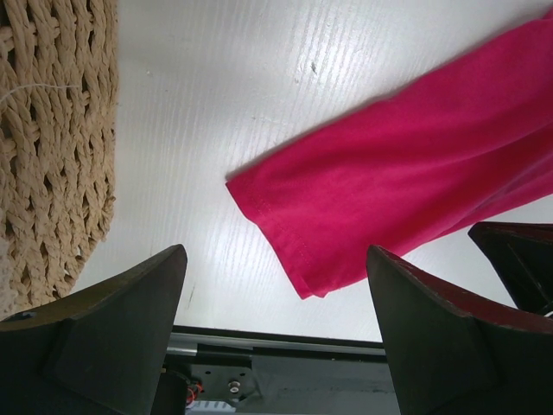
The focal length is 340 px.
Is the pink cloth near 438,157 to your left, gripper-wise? No.
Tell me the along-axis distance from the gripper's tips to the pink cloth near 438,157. 3.9in.
